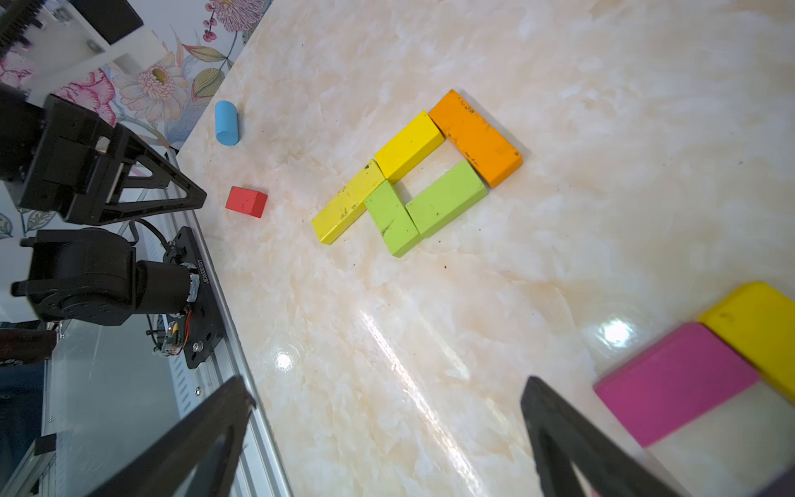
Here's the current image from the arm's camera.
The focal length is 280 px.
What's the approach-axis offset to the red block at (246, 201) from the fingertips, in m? It's 0.273 m.
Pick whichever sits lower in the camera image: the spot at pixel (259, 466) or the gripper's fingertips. The spot at pixel (259, 466) is lower in the camera image.
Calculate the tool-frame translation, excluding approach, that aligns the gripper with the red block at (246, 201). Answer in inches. Shift 7.2 in to the left and 1.1 in down.
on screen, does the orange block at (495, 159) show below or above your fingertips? The orange block at (495, 159) appears above the fingertips in the 2D image.
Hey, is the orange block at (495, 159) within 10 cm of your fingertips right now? No.
